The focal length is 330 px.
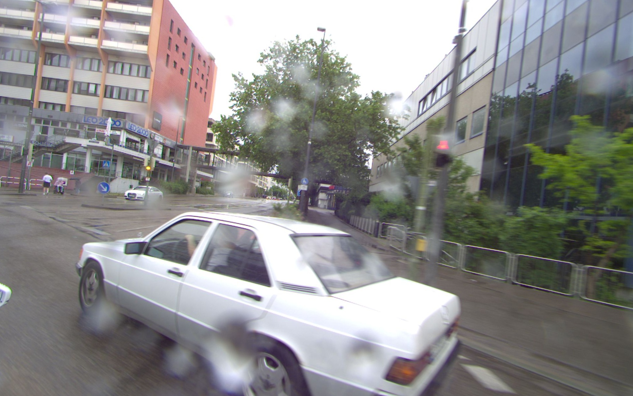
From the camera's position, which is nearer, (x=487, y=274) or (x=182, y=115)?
(x=487, y=274)

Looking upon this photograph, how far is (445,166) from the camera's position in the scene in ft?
19.0

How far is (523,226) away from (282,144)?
59.0 feet

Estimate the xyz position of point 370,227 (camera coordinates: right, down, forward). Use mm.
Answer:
(3461, 1821, 21041)

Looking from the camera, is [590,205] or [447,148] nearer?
[447,148]

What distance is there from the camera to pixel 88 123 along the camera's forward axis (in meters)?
45.0

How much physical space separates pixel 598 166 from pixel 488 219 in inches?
129

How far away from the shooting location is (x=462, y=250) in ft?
34.2

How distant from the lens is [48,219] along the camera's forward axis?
36.1ft

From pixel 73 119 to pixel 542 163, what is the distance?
54.6m

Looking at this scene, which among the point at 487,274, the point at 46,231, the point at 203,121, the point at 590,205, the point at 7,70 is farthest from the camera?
the point at 203,121

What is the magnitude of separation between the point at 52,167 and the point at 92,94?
2511 cm

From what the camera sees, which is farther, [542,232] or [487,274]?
[487,274]

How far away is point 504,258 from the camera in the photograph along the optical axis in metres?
9.59

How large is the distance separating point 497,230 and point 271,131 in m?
16.9

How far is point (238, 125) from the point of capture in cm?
2589

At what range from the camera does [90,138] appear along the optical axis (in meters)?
46.4

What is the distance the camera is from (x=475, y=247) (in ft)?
33.1

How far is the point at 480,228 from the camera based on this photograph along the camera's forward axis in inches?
416

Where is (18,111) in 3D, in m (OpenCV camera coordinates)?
(-40.90, -11.39, 45.38)

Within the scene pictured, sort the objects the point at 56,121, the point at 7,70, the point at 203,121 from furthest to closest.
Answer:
1. the point at 203,121
2. the point at 7,70
3. the point at 56,121

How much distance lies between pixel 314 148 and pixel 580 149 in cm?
1979

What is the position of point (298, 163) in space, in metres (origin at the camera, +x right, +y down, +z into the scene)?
(-1.49, -2.77, 27.41)
